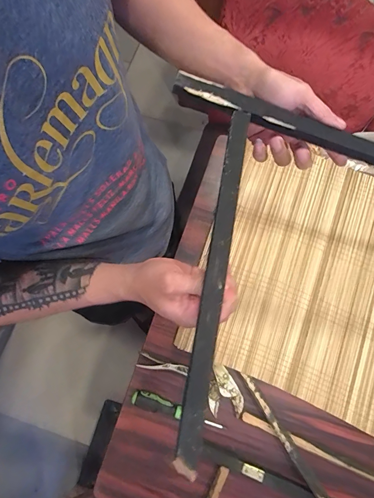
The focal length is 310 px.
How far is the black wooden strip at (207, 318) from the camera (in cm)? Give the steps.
Edge pixels: (238, 110), (184, 477)
Real size across the line of sight ≈ 33.7 cm
Apparent size = √((238 - 184)² + (477 - 110)²) = 371 px
Distance from the camera = focal length × real size / apparent size = 310 × 33.7 / 371 = 28.2 cm
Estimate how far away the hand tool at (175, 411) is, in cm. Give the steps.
Edge pixels: (131, 395), (224, 426)
Real size across the line of sight ≈ 18.6 cm
Apparent size = √((224 - 131)² + (426 - 395)²) = 98 px
Distance from the camera = focal length × real size / apparent size = 310 × 18.6 / 98 = 58.8 cm
